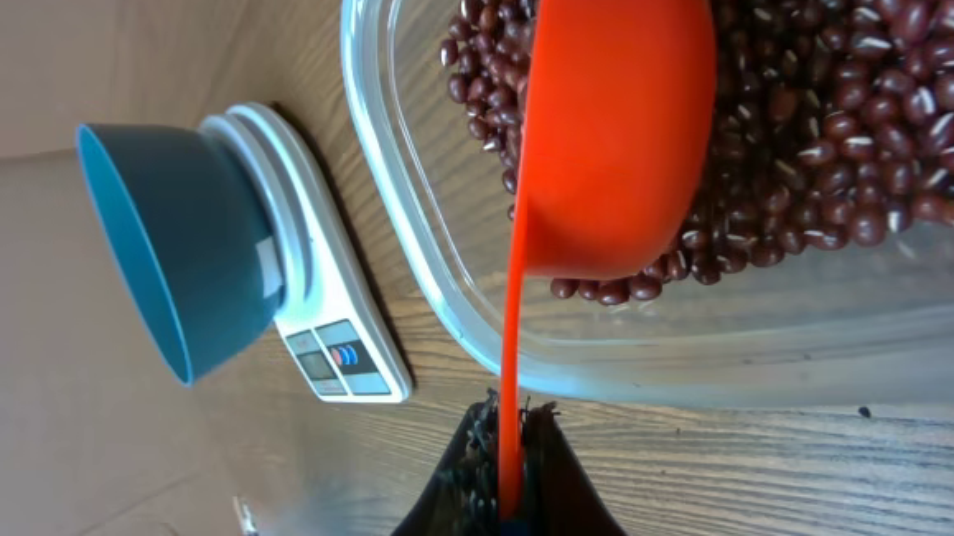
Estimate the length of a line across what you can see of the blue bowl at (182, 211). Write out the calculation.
True span ~ 13.8 cm
Edge pixels: (141, 126), (241, 349)
Span in the image = sqrt((241 - 141)**2 + (349 - 126)**2) = 244 px
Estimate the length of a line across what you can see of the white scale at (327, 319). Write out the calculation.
True span ~ 21.3 cm
Edge pixels: (237, 106), (364, 401)
Span in the image = sqrt((364 - 237)**2 + (401 - 106)**2) = 321 px
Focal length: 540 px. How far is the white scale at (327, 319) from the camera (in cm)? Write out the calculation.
Distance = focal length * true span / span in the image = 540 * 21.3 / 321 = 35.8 cm
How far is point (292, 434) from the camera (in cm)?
59.3
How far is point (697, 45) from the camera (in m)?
0.095
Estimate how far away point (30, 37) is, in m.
0.563
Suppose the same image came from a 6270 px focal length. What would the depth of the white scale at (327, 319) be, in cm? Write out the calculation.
Distance = focal length * true span / span in the image = 6270 * 21.3 / 321 = 416.0 cm
